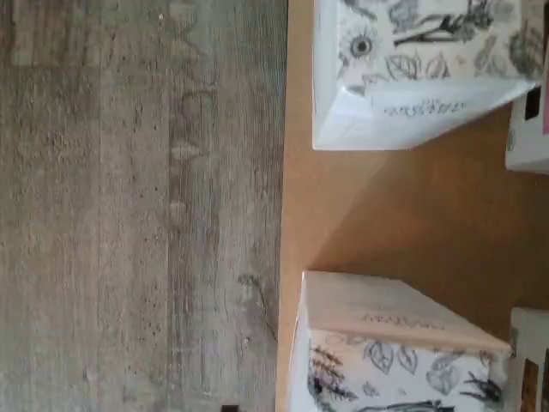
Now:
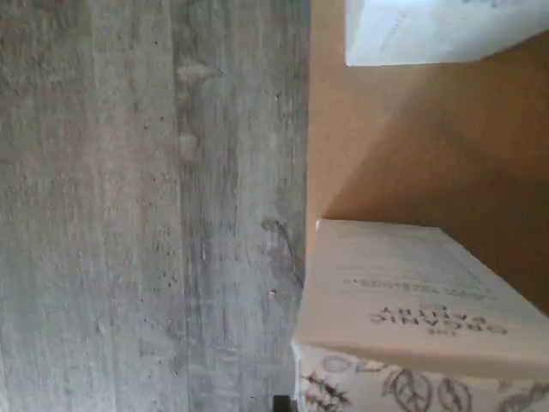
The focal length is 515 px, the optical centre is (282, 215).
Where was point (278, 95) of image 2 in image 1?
[255, 171]
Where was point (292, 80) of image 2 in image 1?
[267, 160]
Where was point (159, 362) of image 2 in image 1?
[141, 407]
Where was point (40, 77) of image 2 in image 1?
[52, 153]
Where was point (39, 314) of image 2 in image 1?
[31, 363]
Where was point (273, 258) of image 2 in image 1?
[247, 309]
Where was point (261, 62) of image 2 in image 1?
[241, 145]
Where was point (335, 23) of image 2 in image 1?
[304, 119]
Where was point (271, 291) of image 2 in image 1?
[245, 338]
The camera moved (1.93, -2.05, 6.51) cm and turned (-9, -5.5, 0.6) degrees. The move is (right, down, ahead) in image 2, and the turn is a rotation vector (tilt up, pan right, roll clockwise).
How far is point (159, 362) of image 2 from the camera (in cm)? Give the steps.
Match in image 1: (141, 407)
Lens distortion: small
Without the rotation = (141, 407) rotated by (9, 5.5, -0.6) degrees = (199, 317)
Disparity in y = 317 − 362 = -45 px
Pixels from centre = 317 − 215 = 102 px
Depth = (focal length × move down − pixels from centre × move ahead) / disparity = (515 × (-2.05) − 102 × 6.51) / (-45) = (-1055.75 − 664.02) / (-45) = -1719.77 / (-45) = 38.2 cm
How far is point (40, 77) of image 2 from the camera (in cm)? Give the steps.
Match in image 1: (52, 153)
Lens distortion: small
Without the rotation = (52, 153) rotated by (9, 5.5, -0.6) degrees = (102, 75)
Disparity in x = 102 − 40 = 62 px
Pixels from centre = 102 − 282 = -180 px
Depth = (focal length × move right − pixels from centre × move ahead) / disparity = (515 × 1.93 − (-180) × 6.51) / 62 = (993.95 − (-1171.8)) / 62 = 2165.75 / 62 = 34.9 cm
